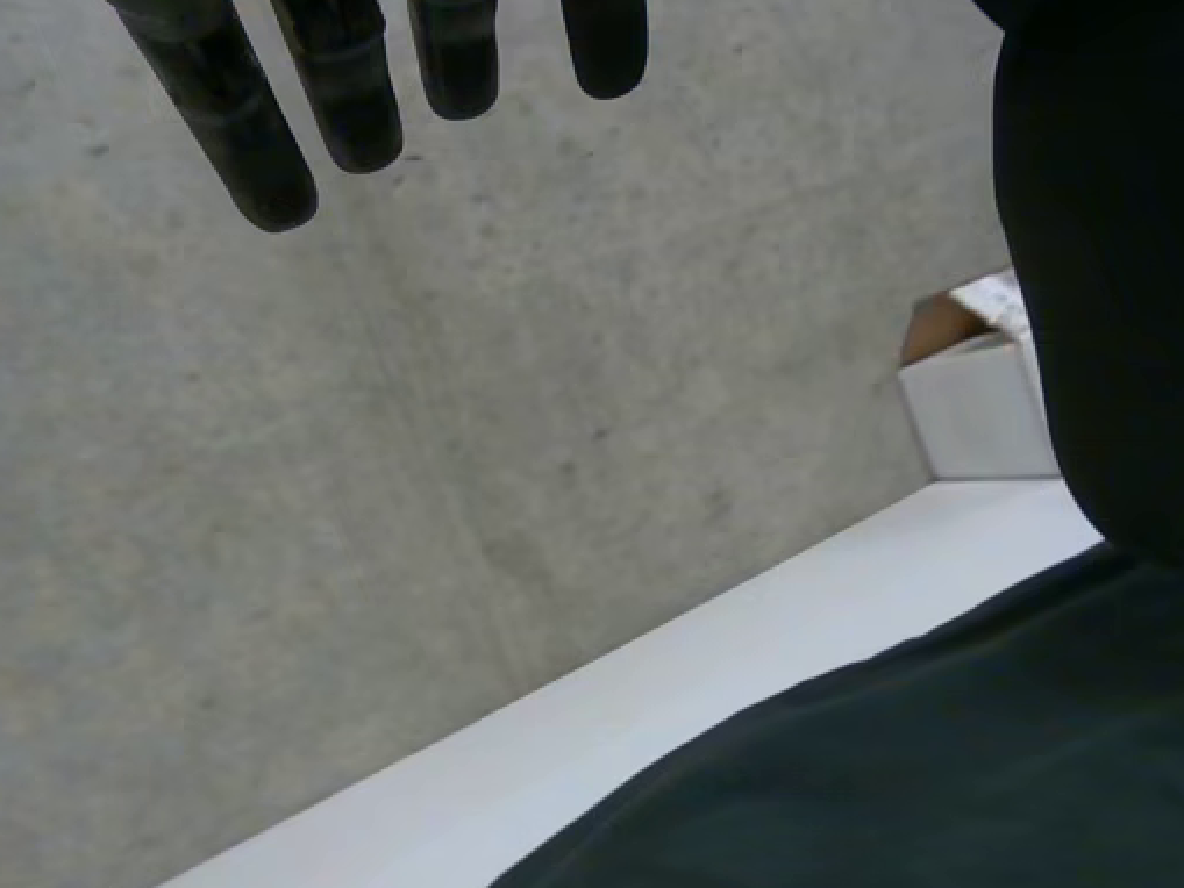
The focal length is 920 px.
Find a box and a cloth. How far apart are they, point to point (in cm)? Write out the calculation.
Box: pixel (968, 363), depth ~ 77.5 cm
Cloth: pixel (1108, 775), depth ~ 26.6 cm
Gap across the image ~ 21.4 cm
Depth gap = 77.5 - 26.6 = 50.9 cm
Straight-line distance = sqrt(gap across the image**2 + depth gap**2) = sqrt(21.4**2 + 50.9**2) = 55.2 cm
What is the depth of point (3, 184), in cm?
61.3
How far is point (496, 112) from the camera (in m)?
0.74
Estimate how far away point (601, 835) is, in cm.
31.6
